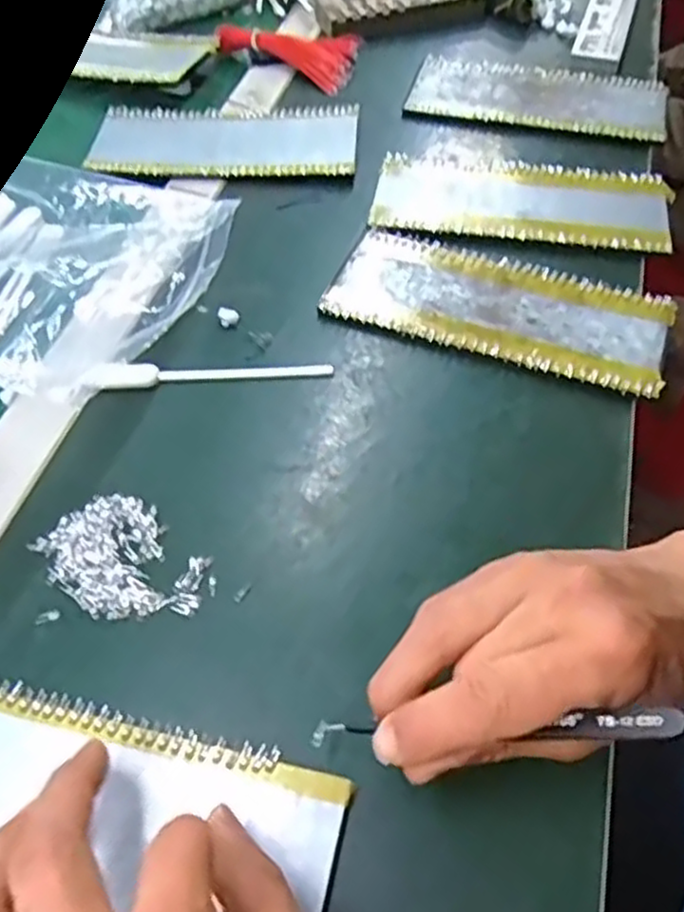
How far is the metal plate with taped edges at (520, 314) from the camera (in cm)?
44.8
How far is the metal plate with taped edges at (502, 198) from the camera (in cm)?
50.7
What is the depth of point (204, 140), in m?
0.552
